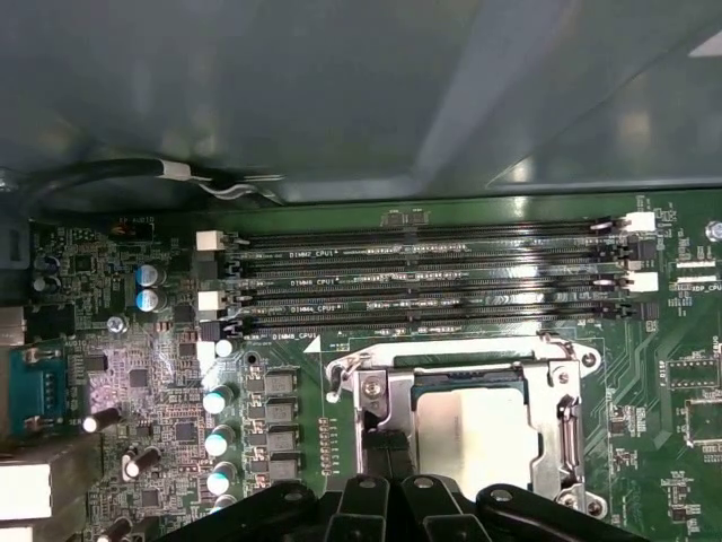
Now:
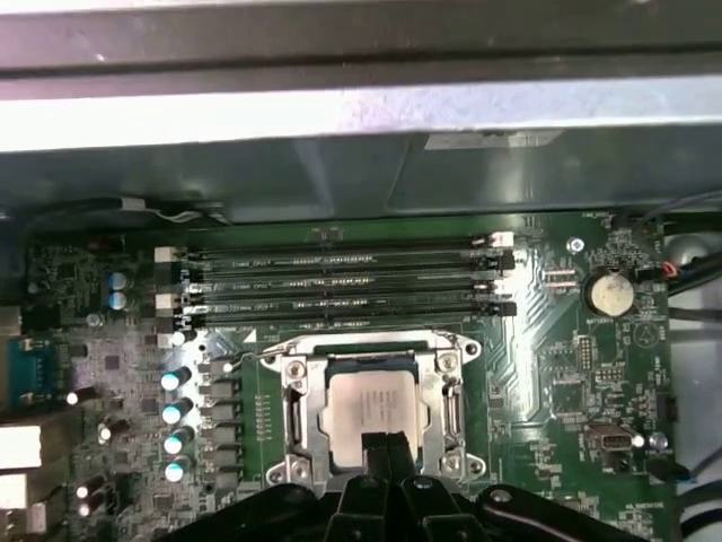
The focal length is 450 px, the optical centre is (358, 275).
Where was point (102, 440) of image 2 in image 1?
[127, 477]
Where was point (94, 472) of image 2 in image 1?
[116, 515]
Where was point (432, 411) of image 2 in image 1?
[545, 439]
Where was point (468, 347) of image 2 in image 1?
[585, 357]
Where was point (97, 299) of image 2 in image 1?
[120, 299]
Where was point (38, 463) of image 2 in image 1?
[48, 513]
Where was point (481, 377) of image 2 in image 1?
[600, 395]
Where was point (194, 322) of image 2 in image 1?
[245, 327]
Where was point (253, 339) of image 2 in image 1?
[316, 348]
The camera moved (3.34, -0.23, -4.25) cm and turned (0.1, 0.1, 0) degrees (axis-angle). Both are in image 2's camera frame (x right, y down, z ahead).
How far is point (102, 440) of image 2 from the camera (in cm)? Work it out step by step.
Match in image 1: (127, 477)
Lens distortion: small
With the camera's turn undone = (127, 477) rotated by (-0.1, -0.1, 0) degrees = (126, 478)
Shift in y = 478 - 440 = 38 px
Pixels from centre = 478 - 275 = 203 px
Depth = (focal length * move down - pixels from centre * move ahead) / shift = (450 * (-0.23) - 203 * (-4.25)) / 38 = (-103.5 - (-862.75)) / 38 = 759.25 / 38 = 20.0 cm
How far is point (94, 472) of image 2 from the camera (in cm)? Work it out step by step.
Match in image 1: (116, 515)
Lens distortion: small
With the camera's turn undone = (116, 515) rotated by (-0.1, -0.1, 0) degrees = (115, 516)
Shift in y = 516 - 472 = 44 px
Pixels from centre = 516 - 275 = 241 px
Depth = (focal length * move down - pixels from centre * move ahead) / shift = (450 * (-0.23) - 241 * (-4.25)) / 44 = (-103.5 - (-1024.25)) / 44 = 920.75 / 44 = 20.9 cm
